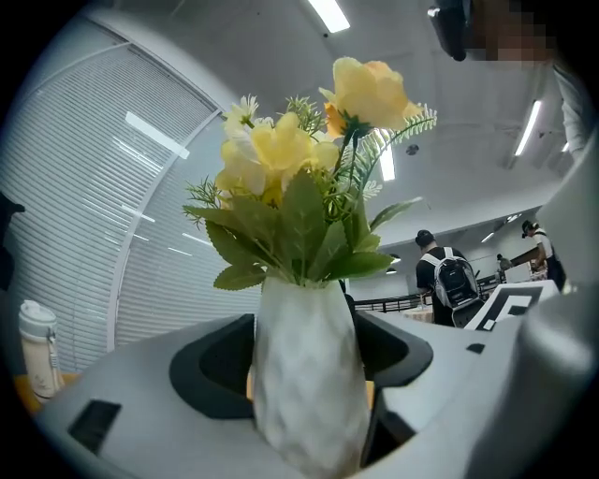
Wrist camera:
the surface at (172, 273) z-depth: 49.2 cm
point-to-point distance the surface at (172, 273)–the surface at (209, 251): 21.9 cm
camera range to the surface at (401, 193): 276.6 cm
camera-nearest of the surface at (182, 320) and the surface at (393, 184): the surface at (182, 320)
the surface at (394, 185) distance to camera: 264.1 cm
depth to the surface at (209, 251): 67.4 cm
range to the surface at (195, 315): 52.7 cm
